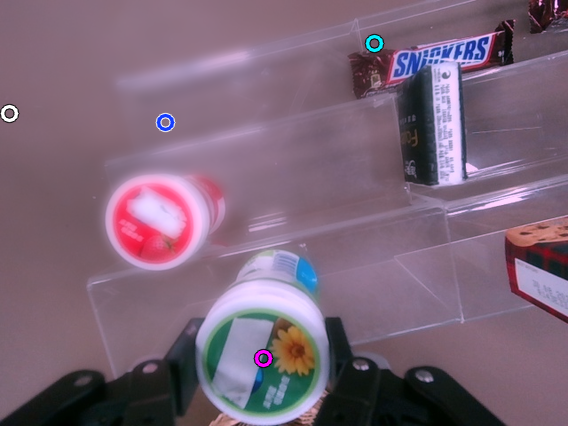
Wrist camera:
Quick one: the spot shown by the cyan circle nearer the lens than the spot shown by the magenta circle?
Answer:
no
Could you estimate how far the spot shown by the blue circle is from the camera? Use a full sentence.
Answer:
The spot shown by the blue circle has a depth from the camera of 35 centimetres.
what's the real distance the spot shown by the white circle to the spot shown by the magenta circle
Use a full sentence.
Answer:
Measured in 3D, the distance from the spot shown by the white circle to the spot shown by the magenta circle is 39 centimetres.
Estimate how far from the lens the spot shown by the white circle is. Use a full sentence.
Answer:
The spot shown by the white circle sits 35 centimetres from the camera.
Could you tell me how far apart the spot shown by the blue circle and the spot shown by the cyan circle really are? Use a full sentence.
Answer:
As the crow flies, the spot shown by the blue circle to the spot shown by the cyan circle is 23 centimetres.
